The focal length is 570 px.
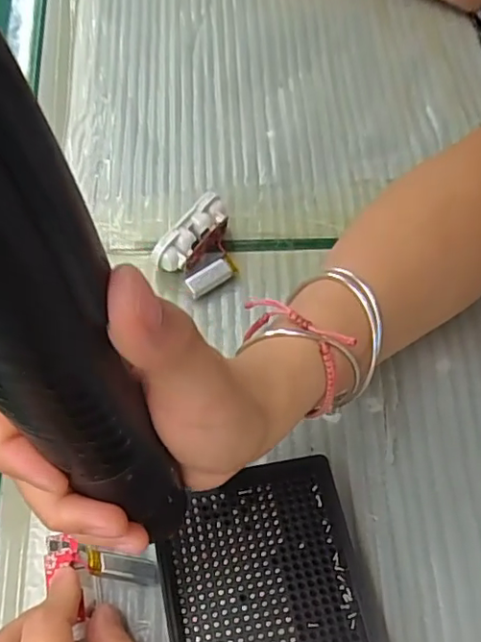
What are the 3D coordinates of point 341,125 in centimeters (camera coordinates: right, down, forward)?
(7.3, -12.8, 45.6)

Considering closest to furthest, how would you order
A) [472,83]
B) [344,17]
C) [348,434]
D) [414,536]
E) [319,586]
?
[319,586] < [414,536] < [348,434] < [472,83] < [344,17]

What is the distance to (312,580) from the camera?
248mm

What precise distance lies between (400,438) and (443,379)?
0.05m

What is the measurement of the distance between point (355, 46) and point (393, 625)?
43.2 cm

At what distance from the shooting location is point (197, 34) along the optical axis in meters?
0.52

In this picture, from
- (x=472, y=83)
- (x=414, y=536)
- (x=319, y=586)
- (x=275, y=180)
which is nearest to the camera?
(x=319, y=586)

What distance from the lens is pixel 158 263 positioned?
1.221 ft

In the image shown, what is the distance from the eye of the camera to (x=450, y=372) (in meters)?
0.33

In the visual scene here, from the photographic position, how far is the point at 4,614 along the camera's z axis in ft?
0.84

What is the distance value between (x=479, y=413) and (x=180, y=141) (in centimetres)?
27.4

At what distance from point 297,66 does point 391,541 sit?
14.44 inches

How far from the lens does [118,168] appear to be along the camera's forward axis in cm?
43.4

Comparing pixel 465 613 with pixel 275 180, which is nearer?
pixel 465 613

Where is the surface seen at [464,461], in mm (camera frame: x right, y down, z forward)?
(124, 78, 300)

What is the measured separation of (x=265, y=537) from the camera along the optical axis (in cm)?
26.1

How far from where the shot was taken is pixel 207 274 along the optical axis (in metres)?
0.37

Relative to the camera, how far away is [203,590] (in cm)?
24.6

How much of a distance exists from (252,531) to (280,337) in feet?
0.32

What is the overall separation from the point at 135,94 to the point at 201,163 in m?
0.09

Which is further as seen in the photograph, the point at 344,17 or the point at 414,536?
the point at 344,17

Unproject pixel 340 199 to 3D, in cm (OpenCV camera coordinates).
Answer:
(6.8, -7.3, 41.7)
